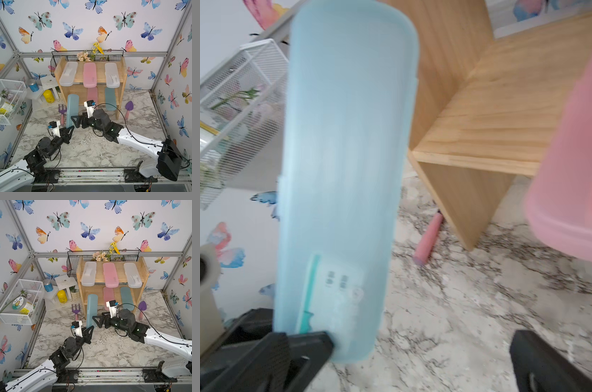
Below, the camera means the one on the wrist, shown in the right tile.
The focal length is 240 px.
Q: How deep is the teal case label near (341, 287) relative to the fingertips, in the gripper's pointing direction?
A: 5.4 centimetres
Q: Is the robot's tool lined up with the teal case label near (341, 287), allowing 3 centimetres of error?
A: No
